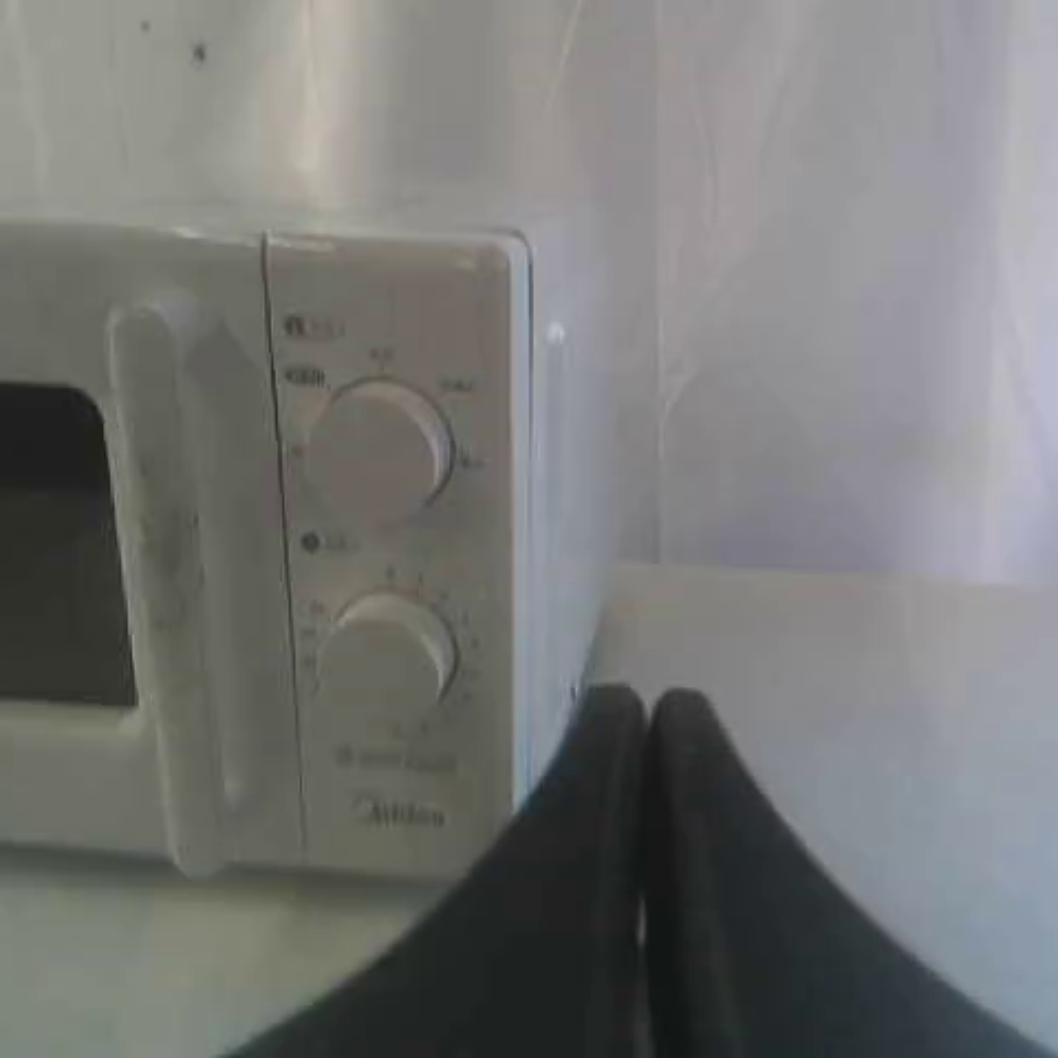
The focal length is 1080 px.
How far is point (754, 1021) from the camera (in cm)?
6.2
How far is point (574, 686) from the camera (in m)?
0.524
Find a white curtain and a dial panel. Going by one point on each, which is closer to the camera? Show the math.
White curtain: pixel (891, 263), depth ≈ 67.5 cm
Dial panel: pixel (382, 552), depth ≈ 35.1 cm
Depths: 35.1 < 67.5
Closer: dial panel
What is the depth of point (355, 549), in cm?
35.2
